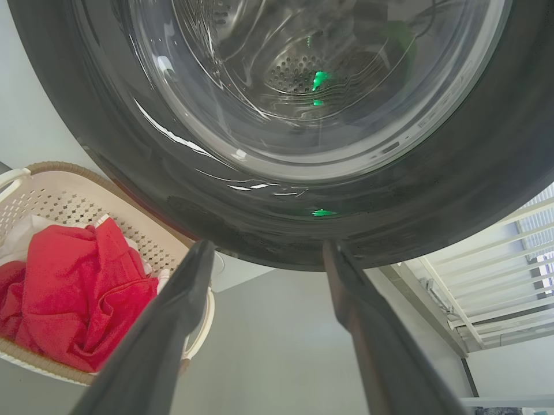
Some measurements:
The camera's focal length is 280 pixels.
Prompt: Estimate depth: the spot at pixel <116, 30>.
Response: About 24.3 centimeters.

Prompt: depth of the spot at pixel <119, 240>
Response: About 40.1 centimeters.

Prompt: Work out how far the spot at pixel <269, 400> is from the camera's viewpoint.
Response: About 62.7 centimeters.

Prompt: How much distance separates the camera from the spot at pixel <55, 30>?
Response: About 23.1 centimeters.

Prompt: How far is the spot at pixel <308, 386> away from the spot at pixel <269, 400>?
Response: About 16.4 centimeters.

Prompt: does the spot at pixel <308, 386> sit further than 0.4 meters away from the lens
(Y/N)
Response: Y.

